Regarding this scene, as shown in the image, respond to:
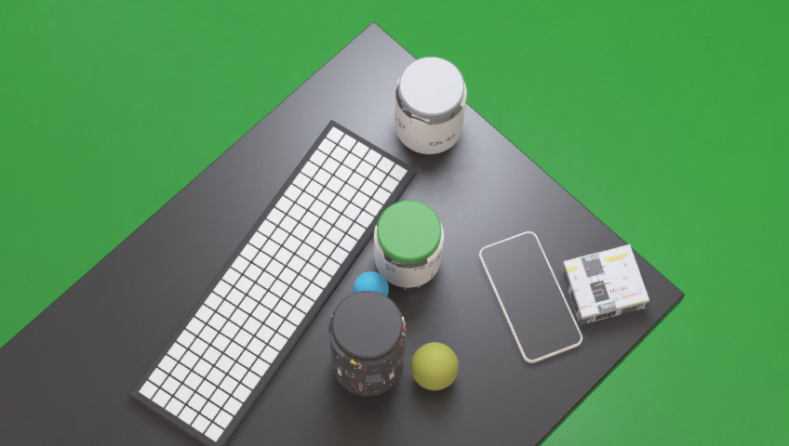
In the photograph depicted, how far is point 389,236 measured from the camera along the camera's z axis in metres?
1.871

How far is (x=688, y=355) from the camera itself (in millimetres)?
2740

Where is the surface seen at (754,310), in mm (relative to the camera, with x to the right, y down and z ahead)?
(627, 153, 2772)

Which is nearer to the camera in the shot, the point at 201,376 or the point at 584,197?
the point at 201,376

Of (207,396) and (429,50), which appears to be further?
(429,50)

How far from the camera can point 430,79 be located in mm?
1938

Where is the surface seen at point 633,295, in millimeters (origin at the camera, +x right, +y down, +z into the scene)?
(289, 87, 1922)

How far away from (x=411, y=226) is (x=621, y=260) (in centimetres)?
26.7

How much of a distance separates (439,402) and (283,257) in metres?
0.261

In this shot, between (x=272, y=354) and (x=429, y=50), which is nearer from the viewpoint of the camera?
(x=272, y=354)

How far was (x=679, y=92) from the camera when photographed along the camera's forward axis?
2931 mm

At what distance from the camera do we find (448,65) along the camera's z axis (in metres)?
1.945

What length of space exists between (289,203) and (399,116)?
0.174 metres

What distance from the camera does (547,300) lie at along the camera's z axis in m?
1.941

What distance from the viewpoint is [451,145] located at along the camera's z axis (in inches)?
79.41

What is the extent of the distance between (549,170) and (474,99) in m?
0.194

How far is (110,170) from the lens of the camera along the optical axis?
112.52 inches

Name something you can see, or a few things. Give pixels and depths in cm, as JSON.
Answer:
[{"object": "keyboard", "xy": [273, 287], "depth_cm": 193.4}]
